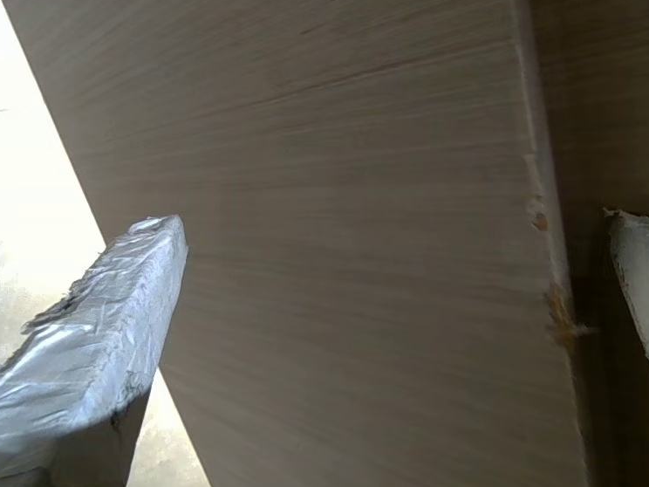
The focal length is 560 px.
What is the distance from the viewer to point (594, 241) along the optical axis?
12.0 centimetres

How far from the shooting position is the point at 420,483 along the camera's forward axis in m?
0.177

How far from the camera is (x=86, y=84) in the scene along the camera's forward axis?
241mm

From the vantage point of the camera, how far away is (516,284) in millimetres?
127

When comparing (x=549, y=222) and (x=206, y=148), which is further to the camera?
(x=206, y=148)

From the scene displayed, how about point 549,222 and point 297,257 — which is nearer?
point 549,222

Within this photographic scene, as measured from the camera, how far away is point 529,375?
0.131 meters

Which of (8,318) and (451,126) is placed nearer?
(451,126)

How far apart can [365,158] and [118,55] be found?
0.121 metres

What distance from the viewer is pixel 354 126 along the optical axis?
14.5 cm

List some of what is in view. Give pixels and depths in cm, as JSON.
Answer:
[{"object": "closed drawer", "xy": [353, 301], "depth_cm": 16.9}]

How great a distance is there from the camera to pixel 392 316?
16.0 centimetres

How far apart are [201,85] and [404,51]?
8.3 cm

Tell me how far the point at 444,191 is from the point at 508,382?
5.1cm

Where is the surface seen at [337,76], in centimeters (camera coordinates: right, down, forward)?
(0.4, -4.2, 14.3)

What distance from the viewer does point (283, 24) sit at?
0.493ft

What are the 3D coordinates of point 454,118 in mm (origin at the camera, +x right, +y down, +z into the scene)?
(29, -27, 122)

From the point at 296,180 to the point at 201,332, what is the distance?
111mm
